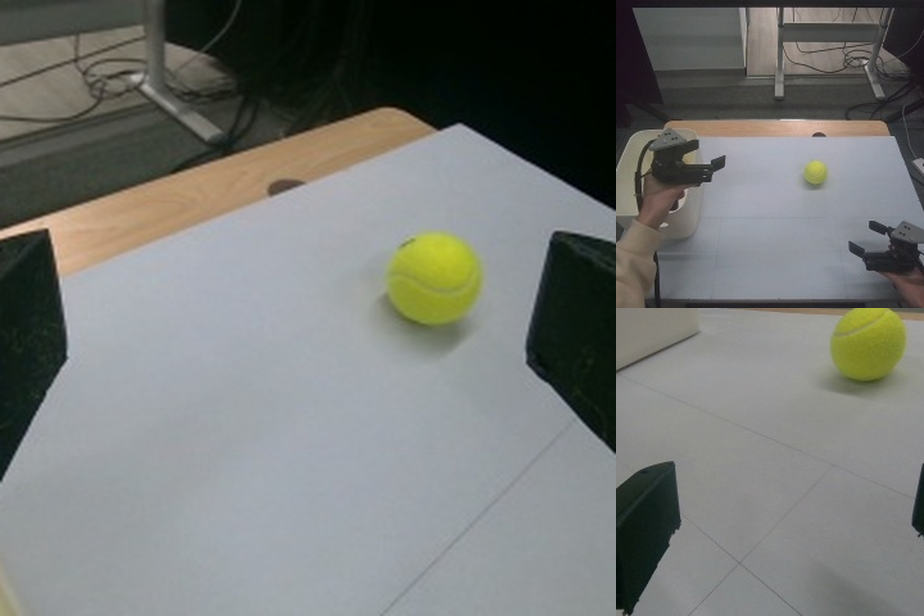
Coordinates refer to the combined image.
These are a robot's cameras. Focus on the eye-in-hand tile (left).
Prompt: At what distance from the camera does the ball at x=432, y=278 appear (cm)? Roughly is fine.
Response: 37 cm

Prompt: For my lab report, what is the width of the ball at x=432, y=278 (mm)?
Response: 62 mm

